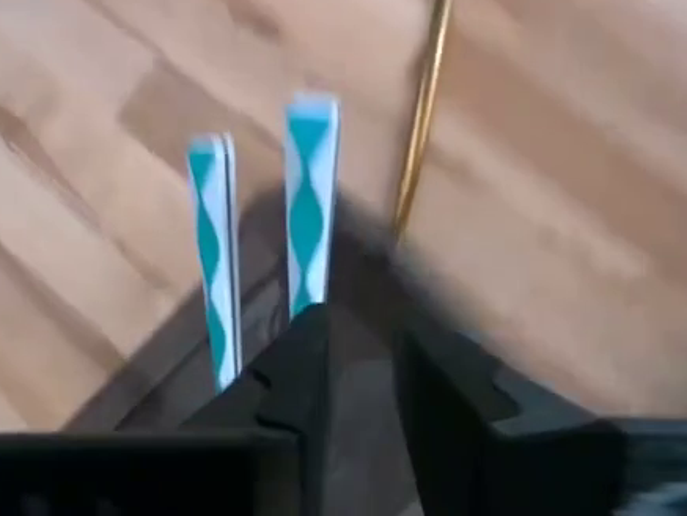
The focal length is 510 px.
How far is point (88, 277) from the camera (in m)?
0.26
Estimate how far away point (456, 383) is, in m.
0.07
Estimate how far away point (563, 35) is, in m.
0.22
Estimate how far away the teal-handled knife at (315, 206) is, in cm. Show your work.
Actual size ≈ 1.4 cm
Opposite edges: (286, 206), (334, 206)
Size in pixels = 334 - 286 = 48 px
Depth = focal length × actual size / size in pixels = 510 × 1.4 / 48 = 14.9 cm
